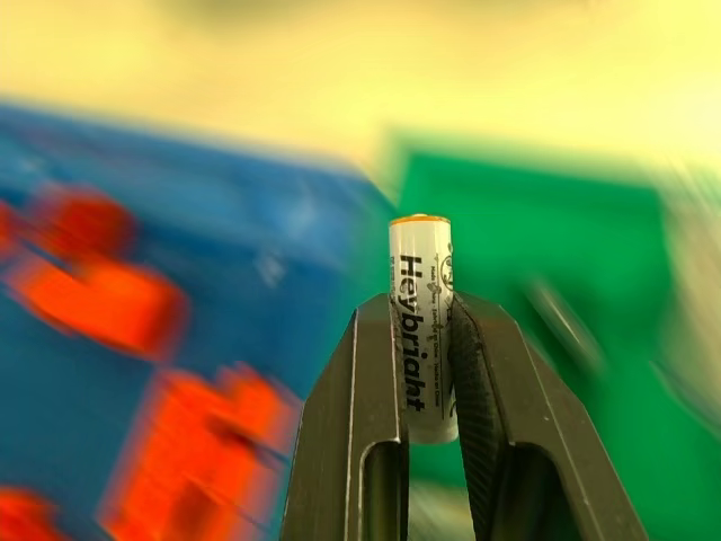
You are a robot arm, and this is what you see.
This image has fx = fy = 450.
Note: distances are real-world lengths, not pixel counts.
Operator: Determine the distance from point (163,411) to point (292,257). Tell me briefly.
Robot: Around 3.4 inches, point to point.
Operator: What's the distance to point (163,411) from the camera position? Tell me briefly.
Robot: Maybe 7.0 inches.
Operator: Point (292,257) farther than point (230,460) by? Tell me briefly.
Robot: Looks like 1.9 inches.
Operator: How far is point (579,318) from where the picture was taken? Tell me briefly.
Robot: Maybe 7.5 inches.
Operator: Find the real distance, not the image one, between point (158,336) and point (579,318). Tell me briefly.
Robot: Approximately 7.4 inches.
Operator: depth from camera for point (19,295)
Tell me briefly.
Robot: I'd say 8.5 inches.
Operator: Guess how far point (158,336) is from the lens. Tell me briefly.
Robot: About 8.0 inches.
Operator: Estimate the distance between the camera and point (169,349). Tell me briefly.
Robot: 8.0 inches.
